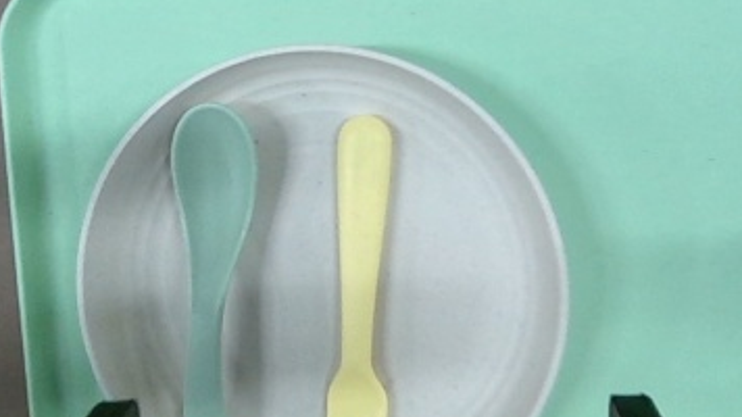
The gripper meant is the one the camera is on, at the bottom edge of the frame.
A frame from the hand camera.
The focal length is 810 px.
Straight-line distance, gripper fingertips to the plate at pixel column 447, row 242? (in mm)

171 millimeters

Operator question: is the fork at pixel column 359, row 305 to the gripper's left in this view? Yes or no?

yes

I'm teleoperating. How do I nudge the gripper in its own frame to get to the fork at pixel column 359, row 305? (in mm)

left by 17 millimeters; down by 37 millimeters; forward by 165 millimeters

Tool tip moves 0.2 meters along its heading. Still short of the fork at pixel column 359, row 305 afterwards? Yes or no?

no

